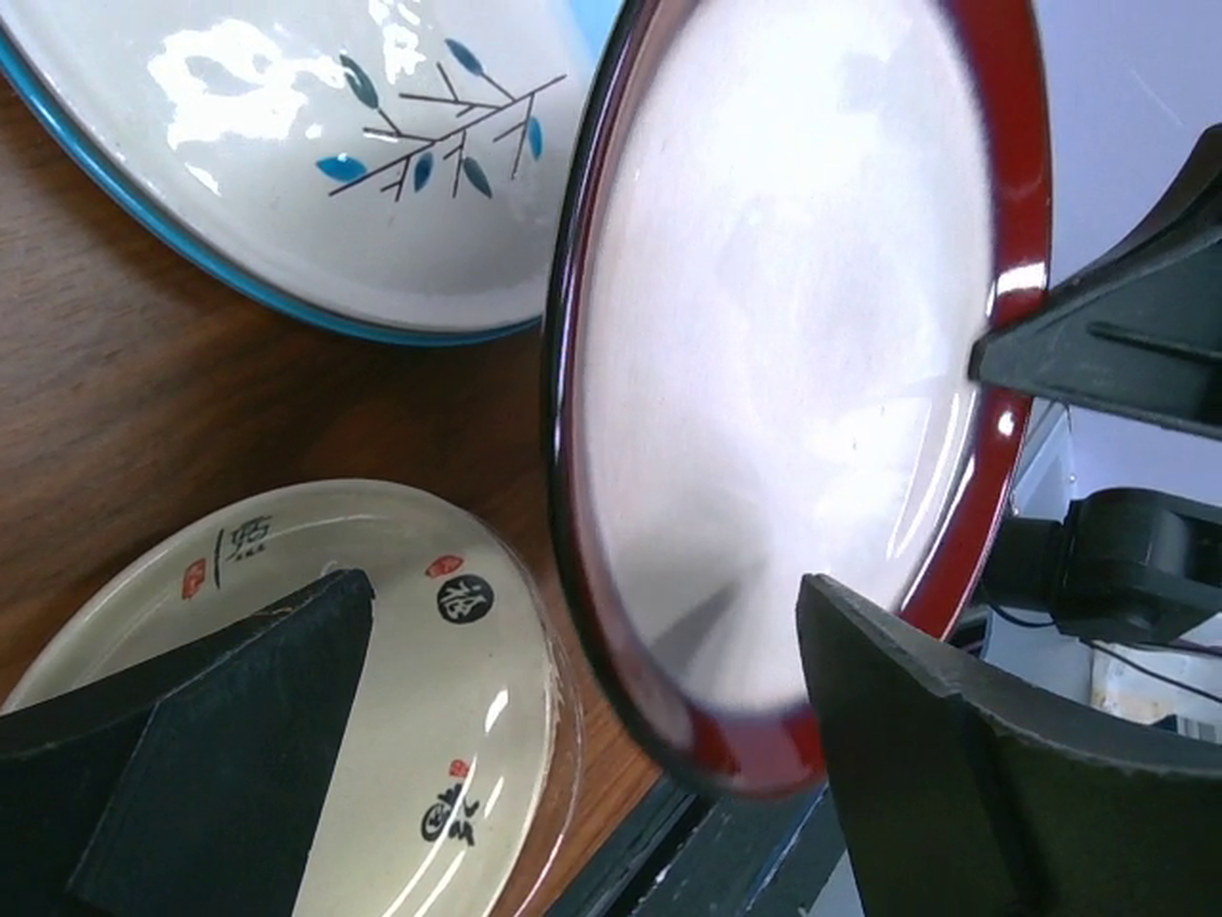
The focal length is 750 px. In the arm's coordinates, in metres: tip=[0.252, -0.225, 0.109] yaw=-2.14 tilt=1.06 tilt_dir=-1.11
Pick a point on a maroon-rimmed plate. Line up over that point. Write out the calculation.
Maroon-rimmed plate: at (808, 209)
Spot straight below the gripper: (582, 587)
Offset right in the image: about 0.051 m
Offset up in the image: about 0.084 m
Image right, in the arm's axes = (cos(yaw), sin(yaw)) = (cos(-2.14), sin(-2.14)) = (-0.539, -0.842)
Image up, in the arm's axes = (-sin(yaw), cos(yaw)) = (0.842, -0.539)
Move = offset right * image right + offset up * image up = 0.051 * (-0.539, -0.842) + 0.084 * (0.842, -0.539) = (0.043, -0.088) m
Target = tip + move = (0.252, -0.225) + (0.043, -0.088) = (0.295, -0.313) m
Distance to move = sqrt(0.043^2 + (-0.088)^2) = 0.098 m
Lined up to begin with (within 0.02 m)? 0.098 >= 0.02, so no
